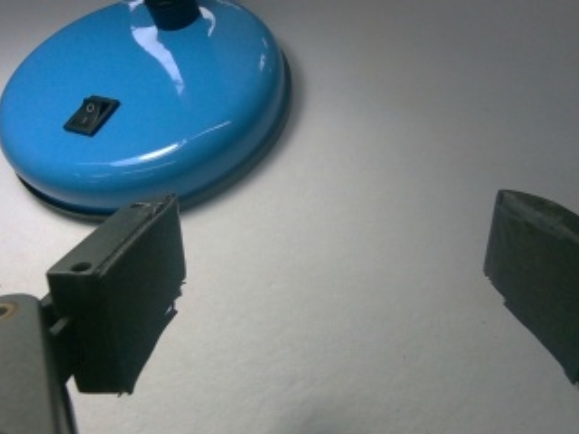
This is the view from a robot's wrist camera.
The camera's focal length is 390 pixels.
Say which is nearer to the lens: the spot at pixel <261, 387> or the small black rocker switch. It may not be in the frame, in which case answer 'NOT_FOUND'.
the spot at pixel <261, 387>
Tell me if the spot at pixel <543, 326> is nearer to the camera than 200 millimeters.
yes
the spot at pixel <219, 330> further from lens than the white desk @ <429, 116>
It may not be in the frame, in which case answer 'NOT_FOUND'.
no
